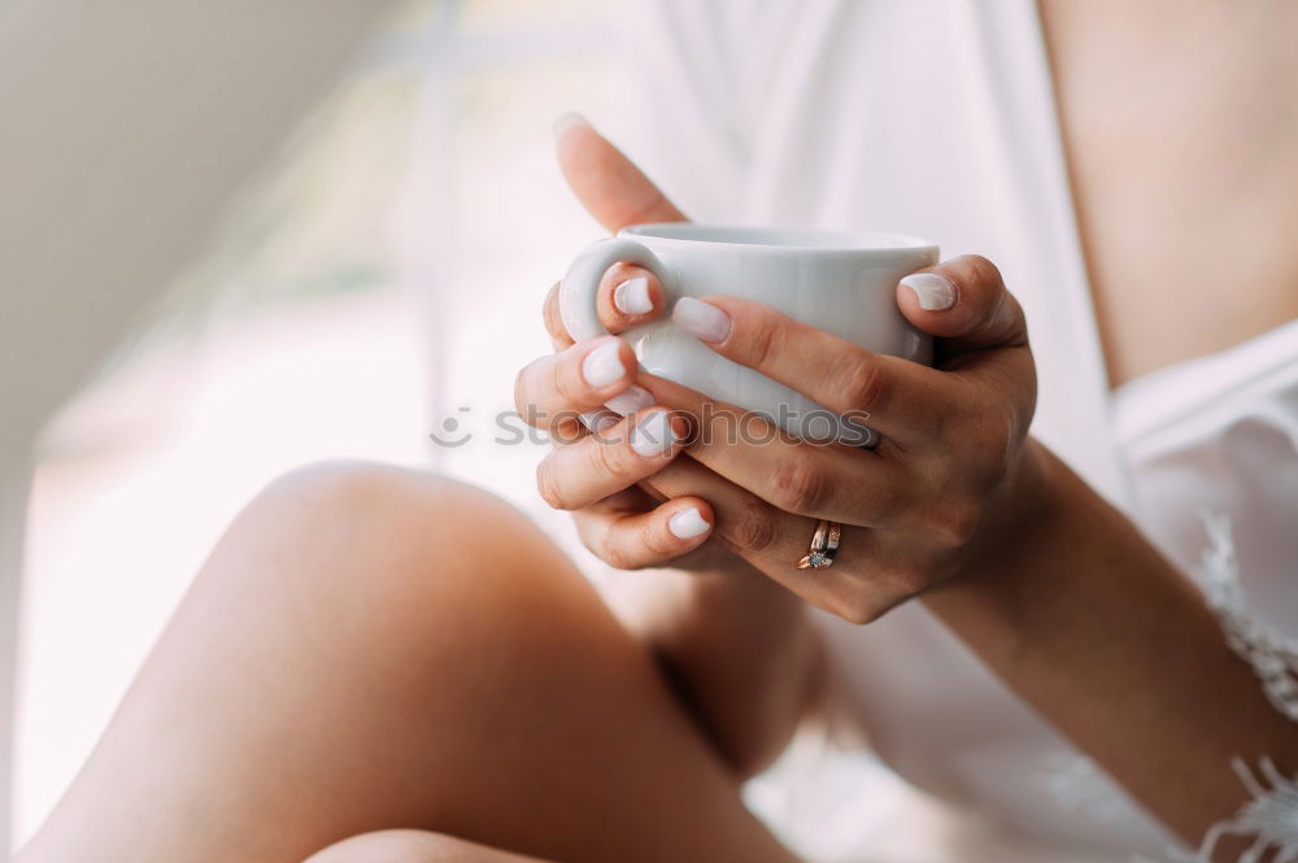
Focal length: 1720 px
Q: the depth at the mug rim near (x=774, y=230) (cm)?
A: 53.9 centimeters from the camera.
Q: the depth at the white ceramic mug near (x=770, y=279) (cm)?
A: 45.1 centimeters from the camera.
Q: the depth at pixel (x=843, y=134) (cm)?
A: 79.4 centimeters from the camera.
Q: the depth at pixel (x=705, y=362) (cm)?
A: 45.9 centimeters from the camera.
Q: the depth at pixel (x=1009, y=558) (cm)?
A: 59.2 centimeters from the camera.
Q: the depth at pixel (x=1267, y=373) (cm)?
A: 65.8 centimeters from the camera.
